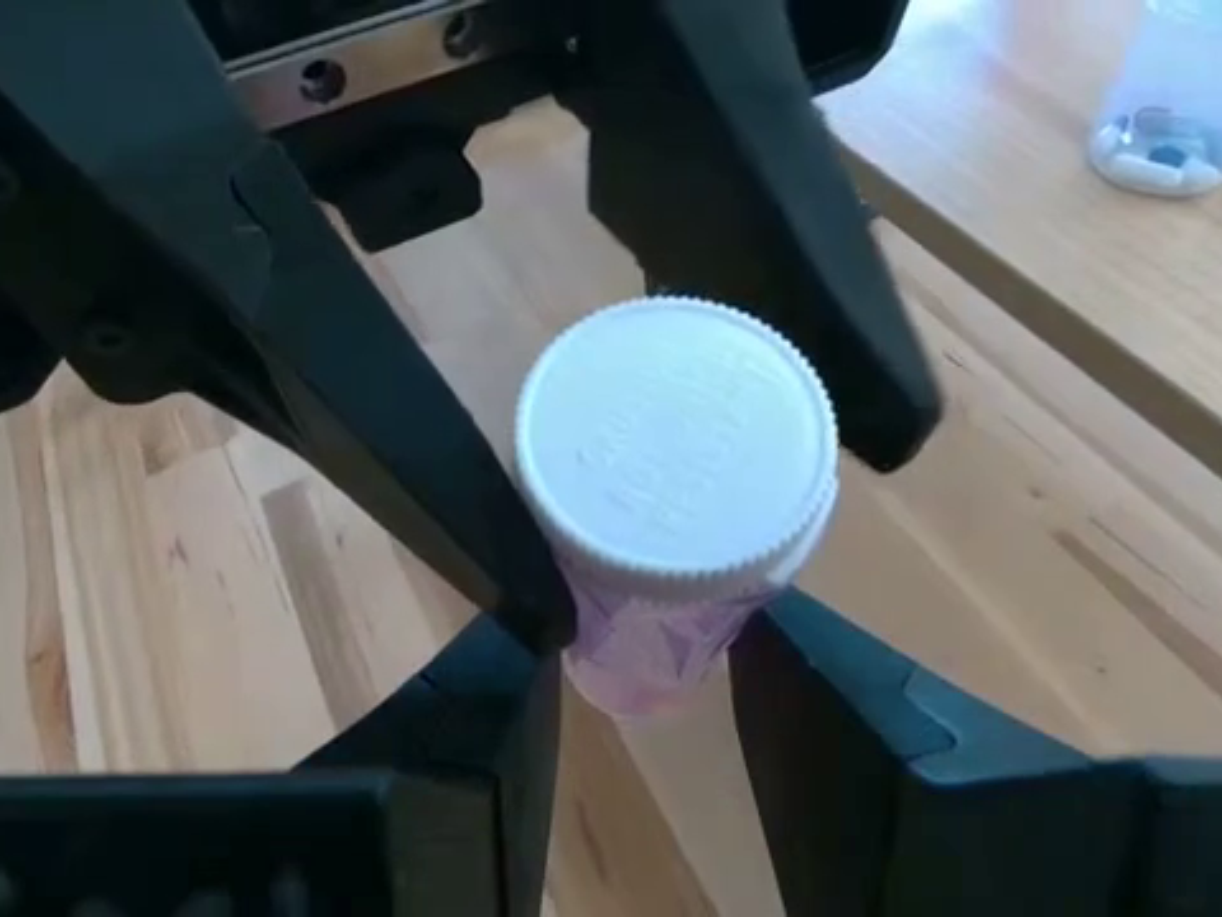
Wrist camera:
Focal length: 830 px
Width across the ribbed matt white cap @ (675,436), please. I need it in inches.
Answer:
1.0 inches
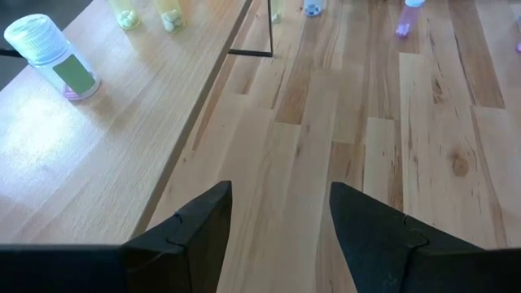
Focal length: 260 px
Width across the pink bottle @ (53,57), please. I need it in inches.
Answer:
1.2 inches
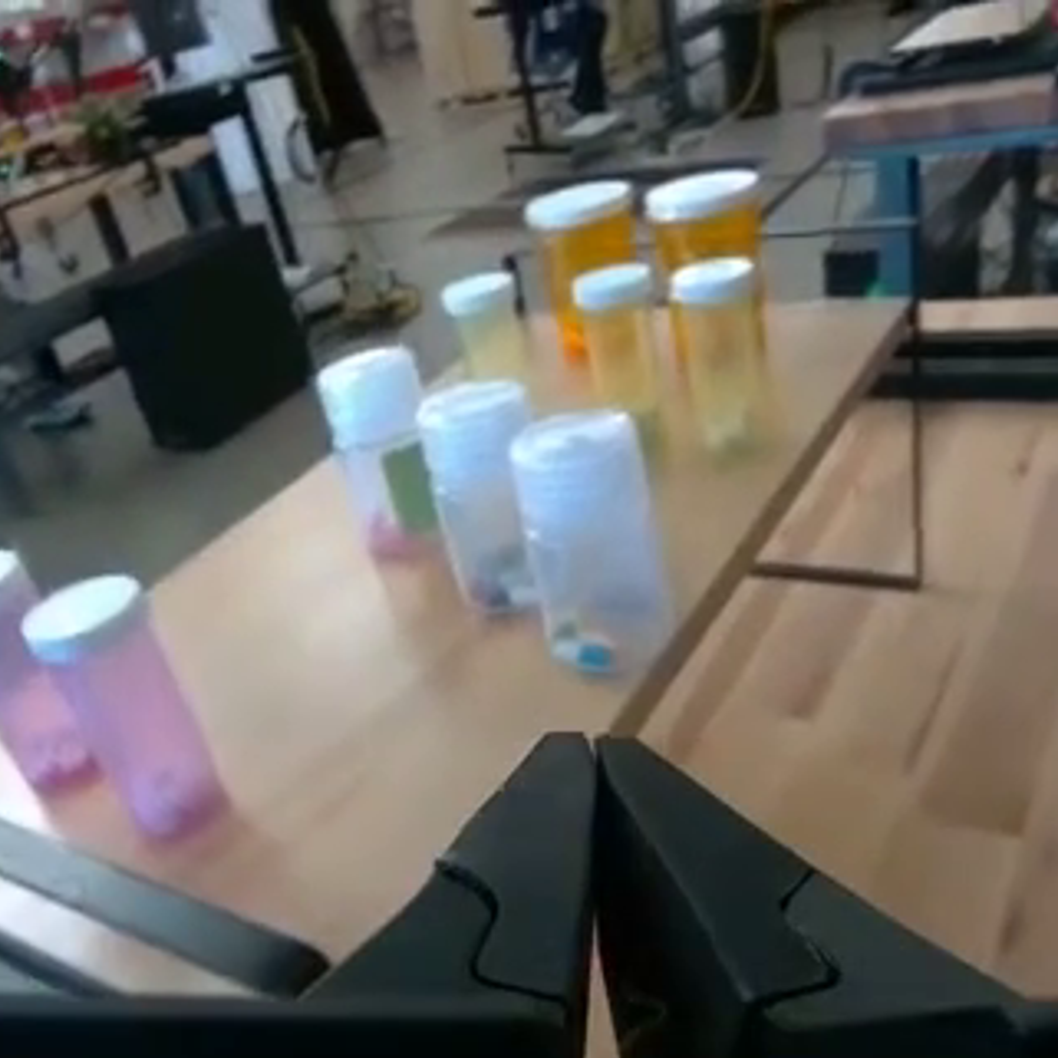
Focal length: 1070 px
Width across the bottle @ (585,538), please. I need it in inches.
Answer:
1.3 inches
